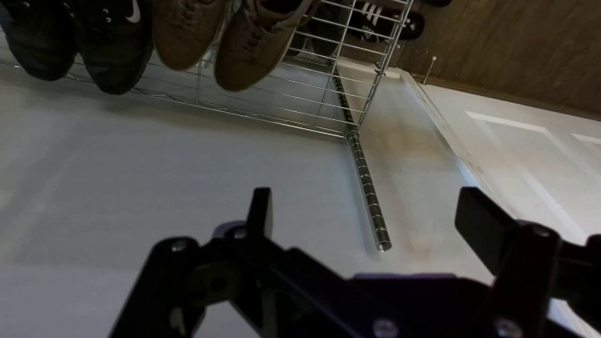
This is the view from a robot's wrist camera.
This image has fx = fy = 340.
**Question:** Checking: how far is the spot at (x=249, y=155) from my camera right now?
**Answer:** 0.64 m

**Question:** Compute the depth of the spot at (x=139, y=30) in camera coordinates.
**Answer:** 0.55 m

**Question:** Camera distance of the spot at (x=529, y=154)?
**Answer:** 1.02 m

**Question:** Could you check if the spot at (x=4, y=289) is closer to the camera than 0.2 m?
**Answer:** No

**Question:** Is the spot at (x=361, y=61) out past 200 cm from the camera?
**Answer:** No

